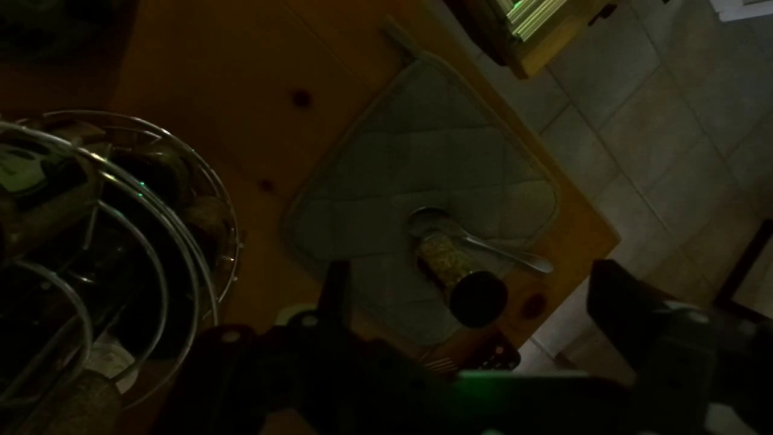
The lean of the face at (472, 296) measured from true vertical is 82°.
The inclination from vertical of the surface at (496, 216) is 89°.
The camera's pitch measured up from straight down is 21°.
